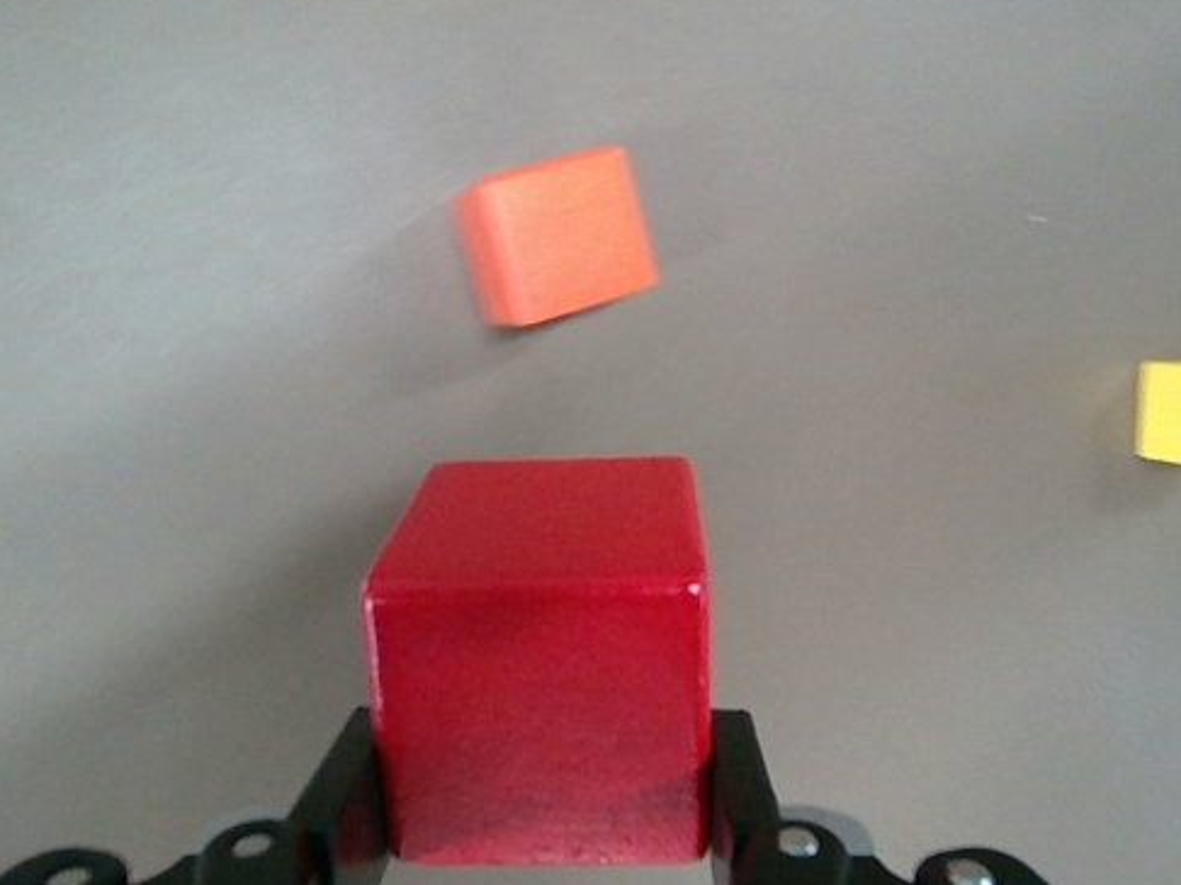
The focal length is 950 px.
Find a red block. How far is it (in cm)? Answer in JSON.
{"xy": [538, 587], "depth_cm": 13.1}
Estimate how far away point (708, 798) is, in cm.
14.0
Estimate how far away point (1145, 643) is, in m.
0.494
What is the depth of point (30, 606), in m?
0.310
